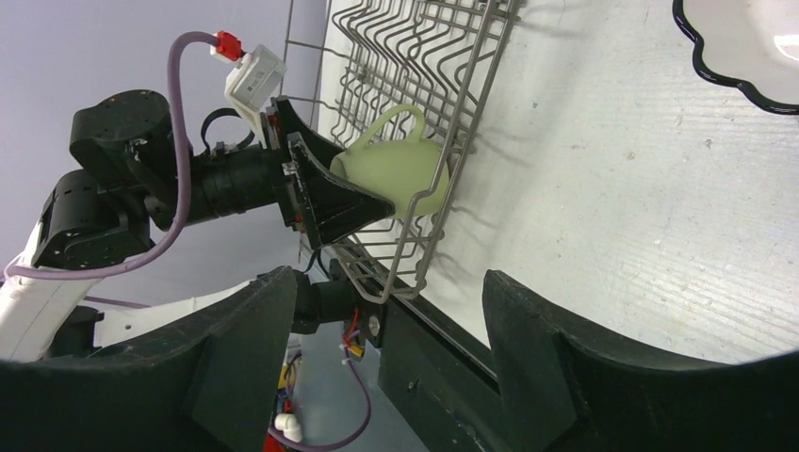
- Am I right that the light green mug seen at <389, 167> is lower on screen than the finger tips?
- No.
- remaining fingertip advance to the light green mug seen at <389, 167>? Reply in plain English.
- Along the gripper's pointing direction, the light green mug seen at <389, 167> lies ahead of the fingertips by 8.4 in.
